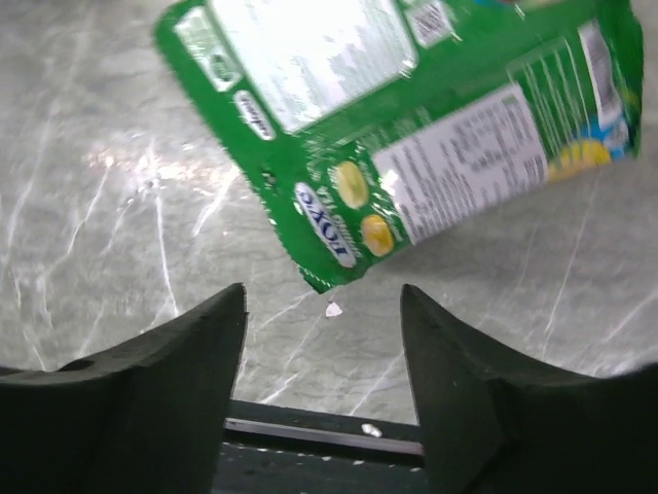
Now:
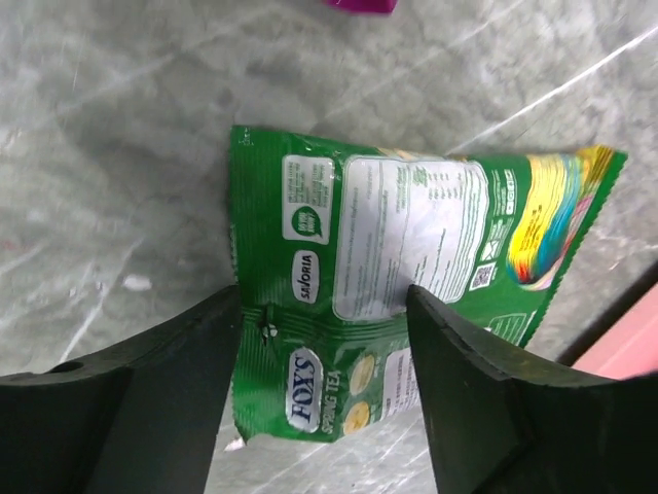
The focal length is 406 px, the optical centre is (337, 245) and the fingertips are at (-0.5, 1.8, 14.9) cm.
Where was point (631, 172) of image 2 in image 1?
out of view
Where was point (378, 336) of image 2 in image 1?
[337, 138]
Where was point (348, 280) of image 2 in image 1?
[272, 96]
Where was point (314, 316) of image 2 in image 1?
[280, 146]
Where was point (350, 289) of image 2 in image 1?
[279, 104]
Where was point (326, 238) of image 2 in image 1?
[238, 71]
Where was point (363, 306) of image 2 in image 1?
[300, 113]
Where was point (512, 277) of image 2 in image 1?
[485, 3]
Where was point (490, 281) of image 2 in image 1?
[451, 21]
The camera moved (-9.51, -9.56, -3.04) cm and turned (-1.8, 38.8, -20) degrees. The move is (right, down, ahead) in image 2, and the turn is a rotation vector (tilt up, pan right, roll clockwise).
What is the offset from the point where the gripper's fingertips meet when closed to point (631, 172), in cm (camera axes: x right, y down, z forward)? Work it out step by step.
Same point in image 1: out of view, so can't triangulate
Depth by eye ≈ 22.5 cm
Right of the camera ≈ 16.6 cm
Down from the camera ≈ -4.1 cm
Offset = (right, down, depth) - fingertips = (16.6, -4.1, 22.5) - (-0.5, 1.8, 14.9) = (17.1, -5.9, 7.6) cm
Would the fingertips close on that exact spot? no
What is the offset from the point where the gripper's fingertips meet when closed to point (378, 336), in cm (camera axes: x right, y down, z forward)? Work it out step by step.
Same point in image 1: (337, 138)
Lens distortion: small
With the camera's turn undone = (337, 138) rotated by (1.8, -38.8, 20) degrees = (73, 48)
Shift in x = 73 - 378 = -305 px
Pixels from centre = 73 - 337 = -264 px
Depth = (focal length × move right - pixels from centre × move ahead) / shift = (406 × (-9.51) - (-264) × (-3.04)) / (-305) = (-3861.06 - 802.56) / (-305) = -4663.62 / (-305) = 15.3 cm
Right of the camera = (x - centre x) × depth / focal length = (378 - 337) × 15.3 / 406 = 1.5 cm
Down from the camera = (y - centre y) × depth / focal length = (336 - 245) × 15.3 / 406 = 3.4 cm
Offset = (right, down, depth) - fingertips = (1.5, 3.4, 15.3) - (-0.5, 1.8, 14.9) = (2.0, 1.6, 0.4) cm
Would the fingertips close on that exact spot? maybe
